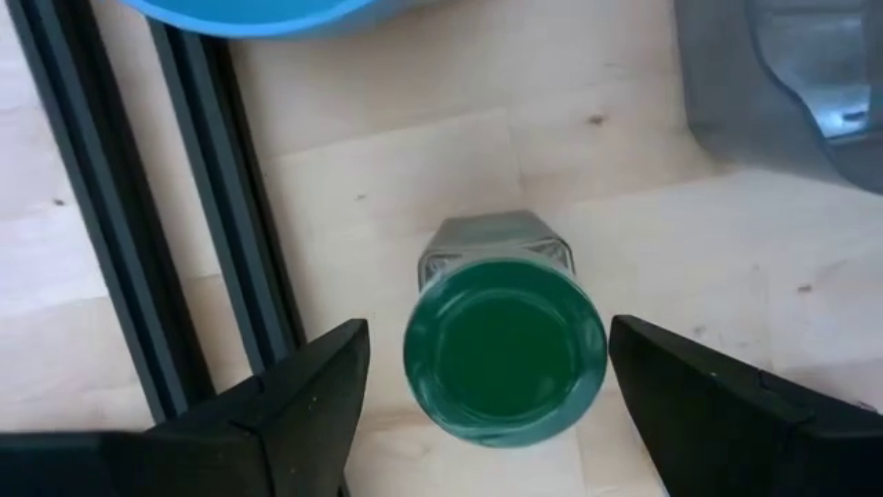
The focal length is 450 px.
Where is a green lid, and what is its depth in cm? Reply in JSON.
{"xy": [504, 351], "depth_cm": 8.9}
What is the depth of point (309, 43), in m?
0.18
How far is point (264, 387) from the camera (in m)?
0.07
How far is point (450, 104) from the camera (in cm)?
18.3
